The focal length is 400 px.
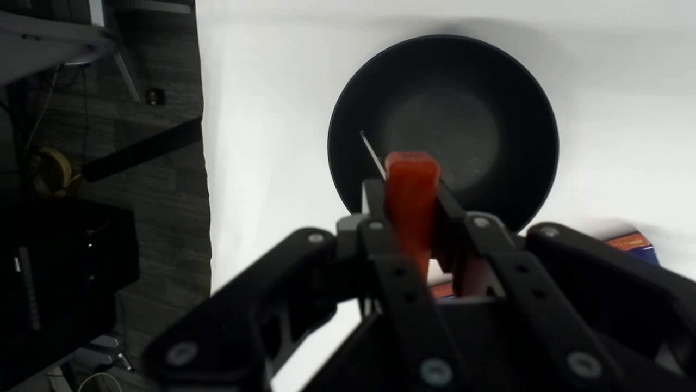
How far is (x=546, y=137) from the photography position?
0.295 metres

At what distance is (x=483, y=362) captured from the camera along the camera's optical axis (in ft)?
0.254

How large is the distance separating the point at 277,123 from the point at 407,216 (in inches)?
12.81

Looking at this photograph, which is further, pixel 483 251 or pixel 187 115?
pixel 187 115

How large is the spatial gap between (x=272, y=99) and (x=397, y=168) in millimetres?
330

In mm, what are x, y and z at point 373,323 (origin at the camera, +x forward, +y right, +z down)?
(87, 5, 27)

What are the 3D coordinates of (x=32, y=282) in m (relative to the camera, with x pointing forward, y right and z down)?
(1.366, -1.086, 0.291)

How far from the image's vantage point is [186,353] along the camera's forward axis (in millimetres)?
78

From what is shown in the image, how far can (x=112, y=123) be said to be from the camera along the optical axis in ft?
5.284

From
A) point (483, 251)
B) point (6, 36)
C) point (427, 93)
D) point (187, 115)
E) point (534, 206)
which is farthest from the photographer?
point (187, 115)

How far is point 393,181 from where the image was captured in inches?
5.61

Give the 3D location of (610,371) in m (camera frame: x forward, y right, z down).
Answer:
(0.067, 0.044, 0.029)

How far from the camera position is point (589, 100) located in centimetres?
32.9

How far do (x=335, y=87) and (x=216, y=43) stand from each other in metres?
0.156

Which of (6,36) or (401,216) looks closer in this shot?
(401,216)

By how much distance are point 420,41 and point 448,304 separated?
267 mm

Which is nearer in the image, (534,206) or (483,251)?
(483,251)

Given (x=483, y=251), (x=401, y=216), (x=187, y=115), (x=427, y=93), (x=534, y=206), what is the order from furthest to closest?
1. (x=187, y=115)
2. (x=427, y=93)
3. (x=534, y=206)
4. (x=401, y=216)
5. (x=483, y=251)

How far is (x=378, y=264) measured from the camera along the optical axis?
0.323ft

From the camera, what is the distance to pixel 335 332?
0.470 m

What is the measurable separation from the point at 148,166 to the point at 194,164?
238 millimetres

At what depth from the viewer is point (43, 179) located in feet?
5.610

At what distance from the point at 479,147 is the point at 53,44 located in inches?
46.85
